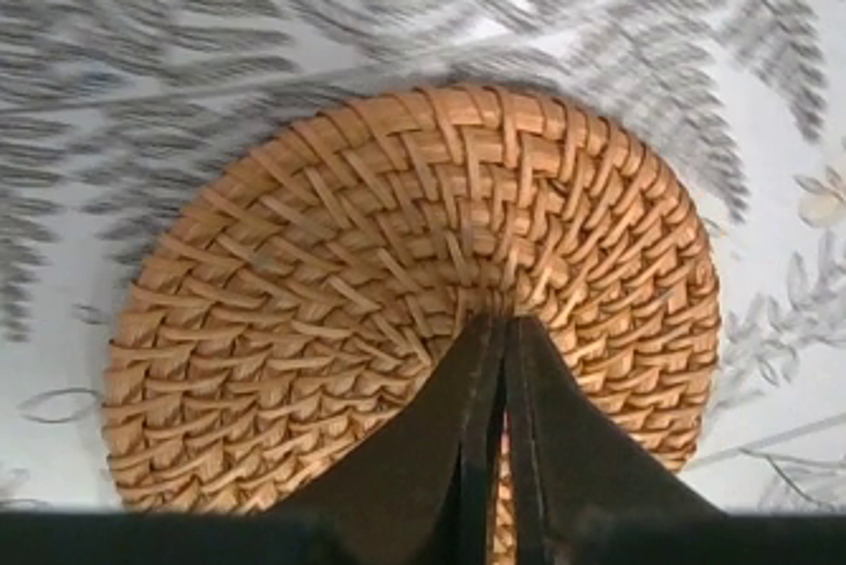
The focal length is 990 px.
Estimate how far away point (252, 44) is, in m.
0.126
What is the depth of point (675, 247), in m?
0.156
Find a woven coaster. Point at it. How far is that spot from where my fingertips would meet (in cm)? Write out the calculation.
Where the fingertips would meet: pixel (497, 335), depth ≈ 14.9 cm
Woven coaster: pixel (300, 300), depth ≈ 14.2 cm
Forward = object depth − fingertip depth = 14.2 − 14.9 = -0.7 cm
Right of the fingertips ≈ -2.8 cm
Down from the fingertips ≈ -0.6 cm
Straight-line distance = √(forward² + right² + down²) = √((-0.7)² + (-2.8)² + (-0.6)²) = 2.9 cm
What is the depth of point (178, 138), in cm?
12.9
